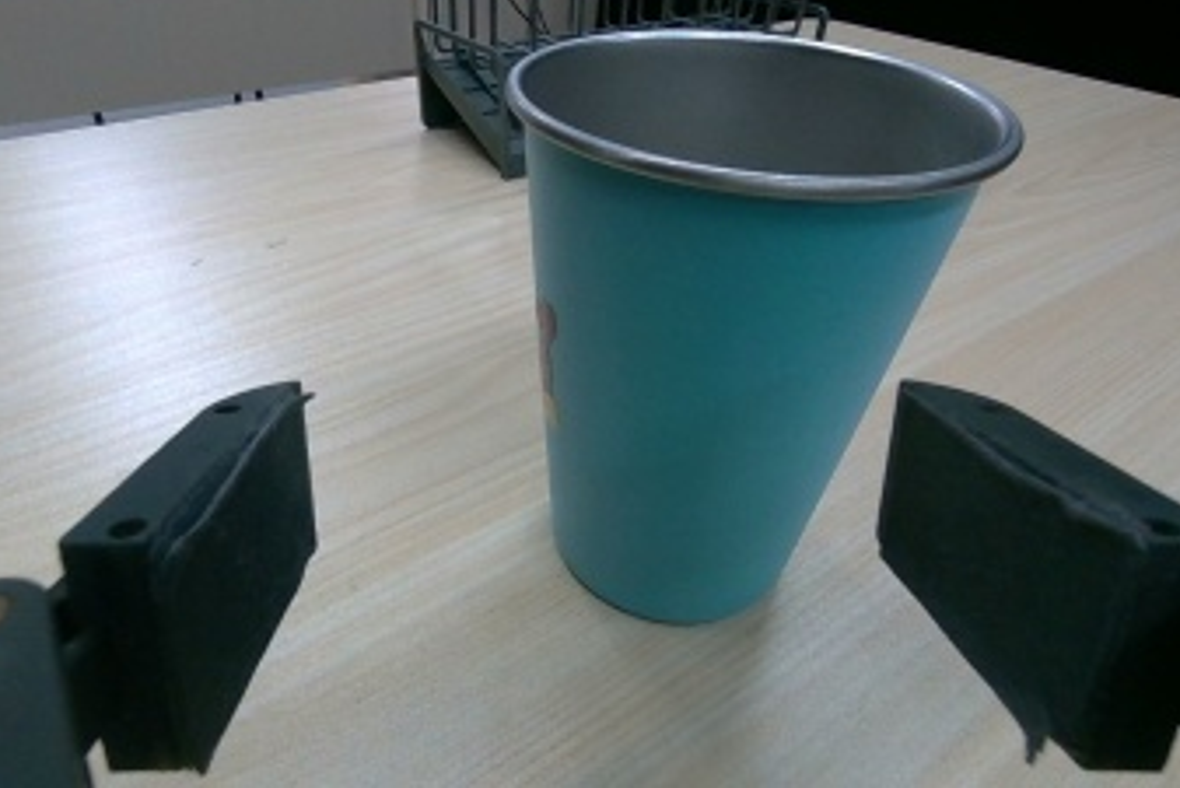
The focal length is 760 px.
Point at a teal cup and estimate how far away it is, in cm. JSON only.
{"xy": [744, 341], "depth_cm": 11.8}
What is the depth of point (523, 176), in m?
0.390
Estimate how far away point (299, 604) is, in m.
0.176
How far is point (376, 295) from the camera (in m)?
0.291
